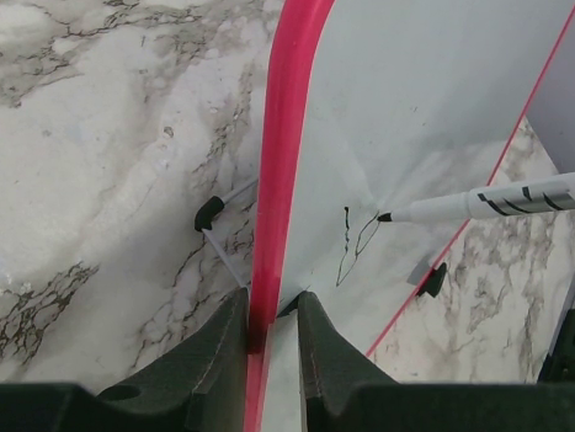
**Question:** Which object has the greater depth, the white marker @ (x=538, y=197) or point (x=527, y=414)?
Options: point (x=527, y=414) | the white marker @ (x=538, y=197)
**Answer:** the white marker @ (x=538, y=197)

**Question:** Please report the distance between the lens and point (x=78, y=296).
Options: 26.2cm | 52.4cm
**Answer:** 26.2cm

**Question:** Is point (x=172, y=25) nearer the camera than point (x=484, y=344), or is it the reverse?
Options: point (x=172, y=25) | point (x=484, y=344)
**Answer:** point (x=172, y=25)

**Question:** How far does the camera sit from point (x=172, y=236)?
Options: 30.4cm | 52.0cm
**Answer:** 30.4cm

**Question:** What's the distance to point (x=271, y=128) from the camera position?
Options: 4.5cm | 17.8cm | 2.3cm | 9.0cm
**Answer:** 9.0cm

